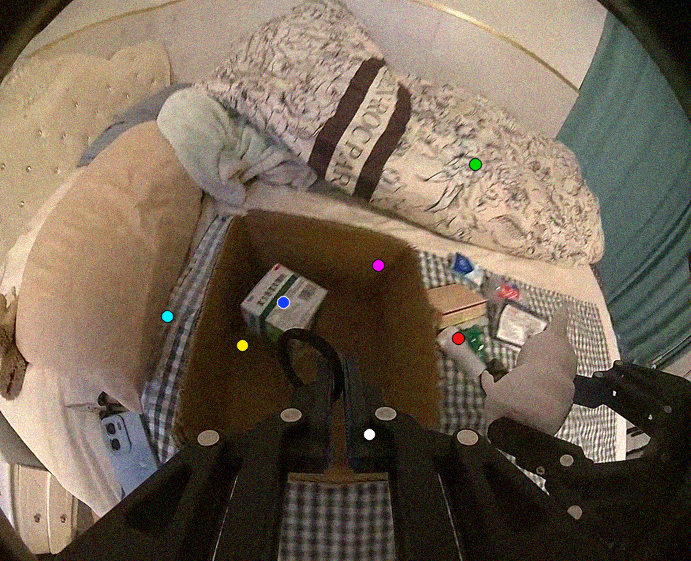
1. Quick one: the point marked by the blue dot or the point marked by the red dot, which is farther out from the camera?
The point marked by the red dot is the more distant one.
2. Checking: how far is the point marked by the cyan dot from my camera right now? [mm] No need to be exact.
It's roughly 327 millimetres from the lens.
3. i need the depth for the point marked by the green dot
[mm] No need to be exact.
Roughly 427 millimetres from the viewpoint.
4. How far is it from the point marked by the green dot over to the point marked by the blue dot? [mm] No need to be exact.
Estimated: 436 millimetres.
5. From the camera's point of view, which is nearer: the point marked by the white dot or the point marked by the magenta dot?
The point marked by the white dot is nearer the lens.
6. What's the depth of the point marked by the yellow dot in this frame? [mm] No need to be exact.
The point marked by the yellow dot sits about 331 millimetres away.
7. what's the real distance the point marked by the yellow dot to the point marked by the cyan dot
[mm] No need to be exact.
Roughly 127 millimetres.
